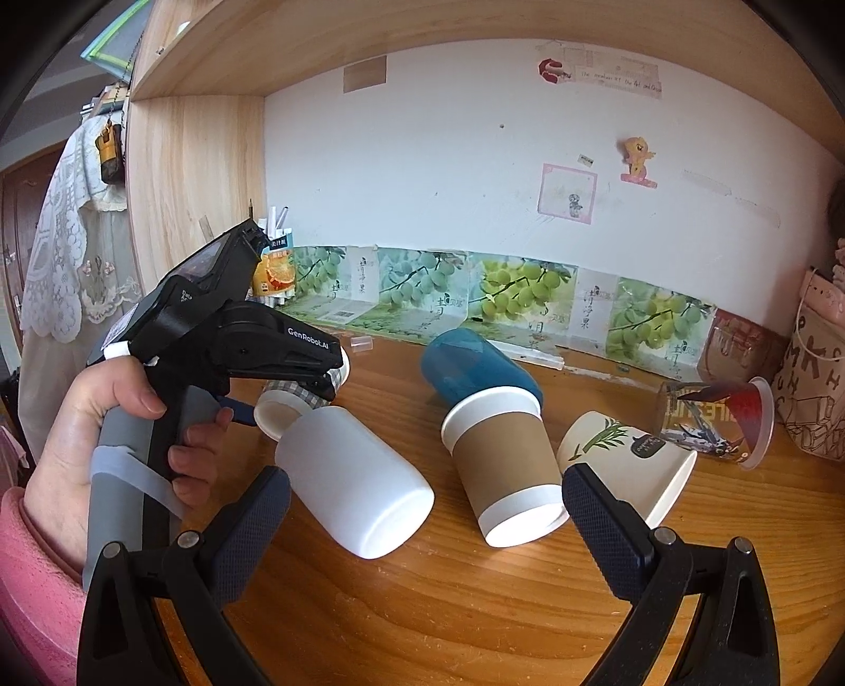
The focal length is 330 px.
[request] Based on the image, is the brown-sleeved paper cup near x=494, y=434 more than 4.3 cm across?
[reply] Yes
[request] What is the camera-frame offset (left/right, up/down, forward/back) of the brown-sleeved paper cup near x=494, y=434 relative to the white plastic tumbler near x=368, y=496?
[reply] Right by 6.8 cm, up by 2.7 cm, forward by 2.8 cm
